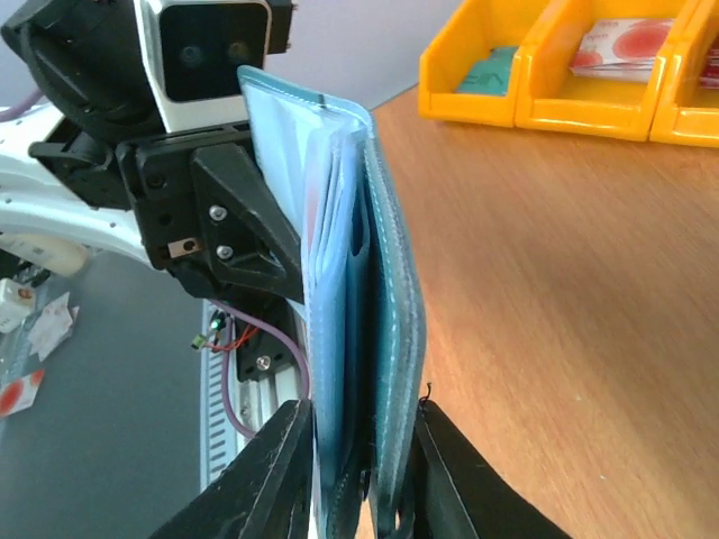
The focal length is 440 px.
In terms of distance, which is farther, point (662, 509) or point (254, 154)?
point (662, 509)

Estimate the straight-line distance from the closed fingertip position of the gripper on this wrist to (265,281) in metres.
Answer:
0.105

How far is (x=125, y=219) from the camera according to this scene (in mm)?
376

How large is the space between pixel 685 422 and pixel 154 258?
1.093 feet

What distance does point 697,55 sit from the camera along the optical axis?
363mm

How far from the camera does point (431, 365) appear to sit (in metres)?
0.379

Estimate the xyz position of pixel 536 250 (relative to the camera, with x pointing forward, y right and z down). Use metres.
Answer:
(0.392, 0.160, -0.014)

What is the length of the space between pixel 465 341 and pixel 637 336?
0.126 metres

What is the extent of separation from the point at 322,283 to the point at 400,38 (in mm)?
651

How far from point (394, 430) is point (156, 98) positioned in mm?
165

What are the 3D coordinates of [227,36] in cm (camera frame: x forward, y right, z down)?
(16.5, -4.8, -8.6)

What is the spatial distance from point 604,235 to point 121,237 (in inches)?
16.25

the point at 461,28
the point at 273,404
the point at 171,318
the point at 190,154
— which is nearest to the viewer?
the point at 190,154

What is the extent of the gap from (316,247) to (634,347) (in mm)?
320

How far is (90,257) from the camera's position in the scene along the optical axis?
73.5 centimetres

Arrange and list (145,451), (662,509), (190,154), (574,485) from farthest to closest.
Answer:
(145,451)
(574,485)
(662,509)
(190,154)

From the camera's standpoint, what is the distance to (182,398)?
48.0 cm

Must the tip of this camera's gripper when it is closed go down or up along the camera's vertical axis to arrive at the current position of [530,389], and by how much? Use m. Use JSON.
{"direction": "down", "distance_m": 0.059}

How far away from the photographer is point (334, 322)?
0.083 m

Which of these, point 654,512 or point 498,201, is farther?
point 498,201

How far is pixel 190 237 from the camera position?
215 millimetres

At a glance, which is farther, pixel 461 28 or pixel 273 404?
pixel 461 28

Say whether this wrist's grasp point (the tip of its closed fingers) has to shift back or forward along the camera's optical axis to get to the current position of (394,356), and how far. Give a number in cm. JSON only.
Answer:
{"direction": "back", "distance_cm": 1.9}

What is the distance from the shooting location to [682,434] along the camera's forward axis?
27.8 cm

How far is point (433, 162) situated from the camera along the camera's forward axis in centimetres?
50.9

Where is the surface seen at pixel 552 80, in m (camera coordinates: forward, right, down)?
(0.449, 0.201, -0.191)

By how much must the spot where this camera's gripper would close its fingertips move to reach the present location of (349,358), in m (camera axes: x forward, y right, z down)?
(-0.006, -0.002, -0.015)
